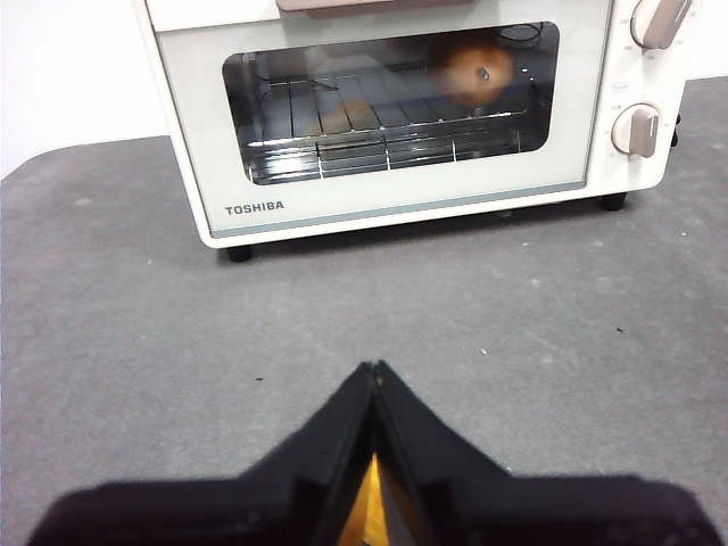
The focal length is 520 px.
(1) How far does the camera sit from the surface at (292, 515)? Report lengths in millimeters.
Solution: It's about 55 mm away.
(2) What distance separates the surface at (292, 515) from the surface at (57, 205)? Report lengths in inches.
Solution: I get 24.0 in.
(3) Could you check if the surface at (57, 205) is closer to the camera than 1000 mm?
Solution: yes
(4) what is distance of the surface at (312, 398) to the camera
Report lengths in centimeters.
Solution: I'd say 29.1 cm.
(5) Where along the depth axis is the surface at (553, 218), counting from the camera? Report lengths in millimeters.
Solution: About 441 mm.
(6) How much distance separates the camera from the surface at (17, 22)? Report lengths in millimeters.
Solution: 649 mm.
